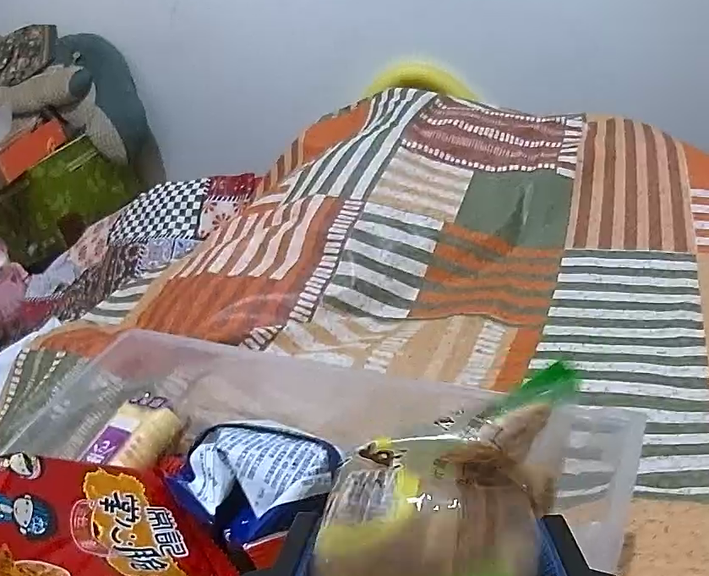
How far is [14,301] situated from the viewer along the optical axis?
93.7 centimetres

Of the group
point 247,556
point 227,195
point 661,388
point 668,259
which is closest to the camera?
point 247,556

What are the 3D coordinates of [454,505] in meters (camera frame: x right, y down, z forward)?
(0.018, 0.040, 0.089)

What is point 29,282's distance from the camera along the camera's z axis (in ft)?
3.253

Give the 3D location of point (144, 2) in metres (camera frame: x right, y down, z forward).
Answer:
(-0.690, -0.950, 1.410)

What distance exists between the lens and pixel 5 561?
0.122 m

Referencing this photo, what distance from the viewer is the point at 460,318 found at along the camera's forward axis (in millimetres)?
402

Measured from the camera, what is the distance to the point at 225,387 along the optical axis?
0.227 m

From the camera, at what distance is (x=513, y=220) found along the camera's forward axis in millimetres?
488

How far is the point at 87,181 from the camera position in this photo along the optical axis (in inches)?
58.10

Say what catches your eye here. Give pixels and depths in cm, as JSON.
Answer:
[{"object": "red packet", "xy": [77, 544], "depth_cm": 14.5}]

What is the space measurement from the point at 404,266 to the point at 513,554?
388 millimetres

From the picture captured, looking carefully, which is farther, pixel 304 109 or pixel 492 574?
pixel 304 109

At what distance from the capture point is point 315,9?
1.332 metres

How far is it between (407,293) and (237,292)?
15.0 centimetres

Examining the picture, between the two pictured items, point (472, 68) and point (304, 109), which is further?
point (304, 109)

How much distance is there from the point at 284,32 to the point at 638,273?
4.322 ft

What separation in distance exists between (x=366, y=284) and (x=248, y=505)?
29.4cm
